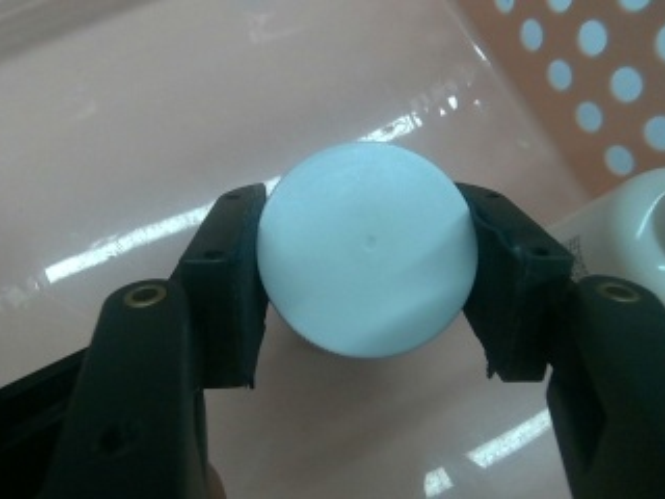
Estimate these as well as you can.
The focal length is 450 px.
The distance from the camera to the round white cap at pixel (366, 233) is 8 cm.
The round white cap at pixel (366, 233) is approximately 4 cm in width.
